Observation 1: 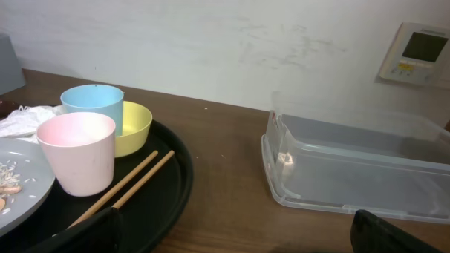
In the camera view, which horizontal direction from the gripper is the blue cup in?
left
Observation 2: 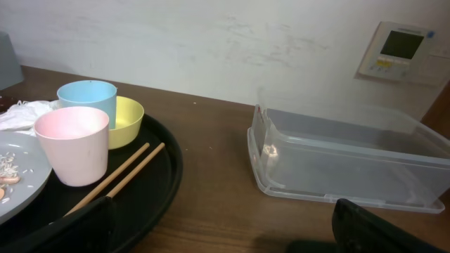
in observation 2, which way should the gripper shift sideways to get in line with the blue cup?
left
